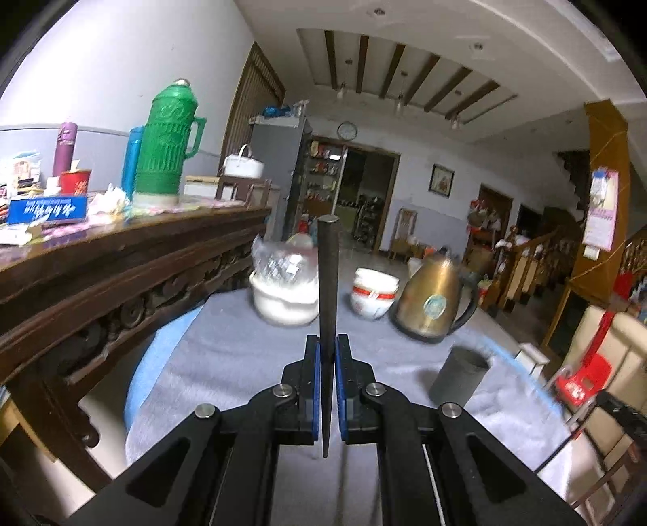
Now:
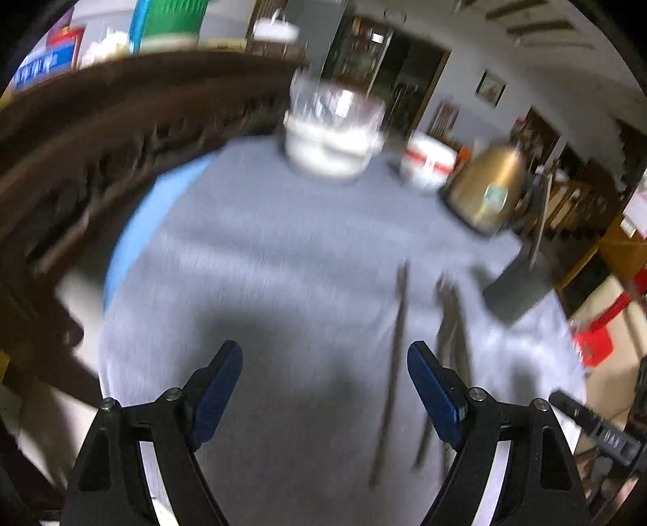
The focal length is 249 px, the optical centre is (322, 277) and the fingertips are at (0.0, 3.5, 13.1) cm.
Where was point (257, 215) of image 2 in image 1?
[237, 360]
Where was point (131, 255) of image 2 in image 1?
[146, 386]
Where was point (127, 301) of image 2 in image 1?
[148, 417]
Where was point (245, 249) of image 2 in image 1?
[230, 385]
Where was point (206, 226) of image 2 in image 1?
[200, 367]
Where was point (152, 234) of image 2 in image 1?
[160, 372]
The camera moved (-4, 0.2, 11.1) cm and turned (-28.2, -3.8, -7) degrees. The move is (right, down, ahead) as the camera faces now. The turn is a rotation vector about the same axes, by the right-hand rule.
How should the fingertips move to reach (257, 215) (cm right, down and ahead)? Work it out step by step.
Same point in image 1: (237, 360)
Lens distortion: too large to triangulate
Depth ≈ 29.0 cm
Right of the camera ≈ -7.9 cm
Down from the camera ≈ -7.5 cm
Offset = (right, down, depth) - fingertips = (-7.9, -7.5, 29.0) - (0.0, 3.5, 13.1) = (-7.9, -11.0, 15.9) cm
Between the fingers? no
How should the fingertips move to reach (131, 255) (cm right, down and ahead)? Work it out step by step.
Same point in image 1: (146, 386)
Lens distortion: too large to triangulate
Depth ≈ 19.8 cm
Right of the camera ≈ -19.5 cm
Down from the camera ≈ -2.3 cm
Offset = (right, down, depth) - fingertips = (-19.5, -2.3, 19.8) - (0.0, 3.5, 13.1) = (-19.5, -5.8, 6.7) cm
Between the fingers? no
